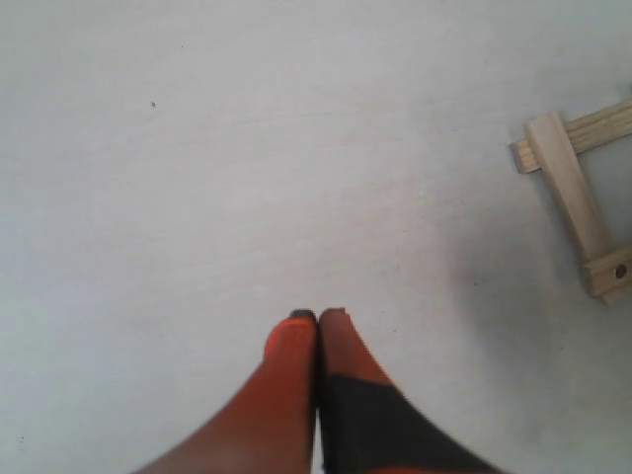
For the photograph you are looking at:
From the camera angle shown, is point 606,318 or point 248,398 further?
point 606,318

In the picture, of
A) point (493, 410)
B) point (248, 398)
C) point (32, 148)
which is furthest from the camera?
point (493, 410)

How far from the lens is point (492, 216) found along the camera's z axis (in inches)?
10.58

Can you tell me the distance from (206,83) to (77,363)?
14.8 centimetres

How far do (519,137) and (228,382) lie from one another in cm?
20.4

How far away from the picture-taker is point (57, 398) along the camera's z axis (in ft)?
0.742

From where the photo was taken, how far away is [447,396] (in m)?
0.257

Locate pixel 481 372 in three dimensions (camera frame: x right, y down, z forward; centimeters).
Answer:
(8.9, 8.4, 26.1)

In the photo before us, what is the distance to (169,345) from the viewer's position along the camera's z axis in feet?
0.773

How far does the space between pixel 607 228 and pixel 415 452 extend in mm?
257

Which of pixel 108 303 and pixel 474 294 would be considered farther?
pixel 474 294

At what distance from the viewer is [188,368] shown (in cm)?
23.6

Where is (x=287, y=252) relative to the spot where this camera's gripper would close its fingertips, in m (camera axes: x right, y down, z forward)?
(-0.015, -0.013, 0.129)

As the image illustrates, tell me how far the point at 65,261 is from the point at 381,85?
0.596 ft

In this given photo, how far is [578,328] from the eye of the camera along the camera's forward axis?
273 mm

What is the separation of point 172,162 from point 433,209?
0.138 meters

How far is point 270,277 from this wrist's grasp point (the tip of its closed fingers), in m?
0.128

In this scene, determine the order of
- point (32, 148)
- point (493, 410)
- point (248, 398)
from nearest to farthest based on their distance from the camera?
1. point (248, 398)
2. point (32, 148)
3. point (493, 410)

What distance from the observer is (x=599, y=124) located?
0.909 ft

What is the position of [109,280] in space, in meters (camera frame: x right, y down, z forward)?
(-0.098, 0.031, 0.233)

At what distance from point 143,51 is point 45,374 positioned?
160 millimetres

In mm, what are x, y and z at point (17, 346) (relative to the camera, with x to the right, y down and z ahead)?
(-136, 60, 225)

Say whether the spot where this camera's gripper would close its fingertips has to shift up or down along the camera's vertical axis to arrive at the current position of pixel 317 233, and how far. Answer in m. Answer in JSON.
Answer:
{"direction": "up", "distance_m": 0.022}

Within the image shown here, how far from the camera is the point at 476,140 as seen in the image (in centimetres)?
27.0

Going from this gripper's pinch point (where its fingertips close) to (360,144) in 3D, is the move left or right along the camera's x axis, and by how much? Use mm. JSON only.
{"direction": "right", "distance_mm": 23}

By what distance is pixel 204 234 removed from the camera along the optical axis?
0.242 meters

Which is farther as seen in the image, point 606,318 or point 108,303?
point 606,318
